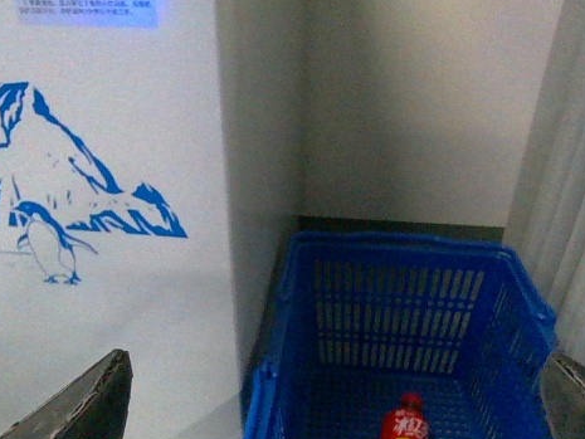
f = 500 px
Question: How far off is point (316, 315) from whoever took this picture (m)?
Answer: 0.788

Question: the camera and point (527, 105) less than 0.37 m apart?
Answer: No

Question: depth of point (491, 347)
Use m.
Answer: 0.711

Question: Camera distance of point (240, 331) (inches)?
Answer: 18.3

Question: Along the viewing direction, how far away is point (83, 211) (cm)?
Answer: 40.2

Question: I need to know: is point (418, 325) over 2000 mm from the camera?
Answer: No

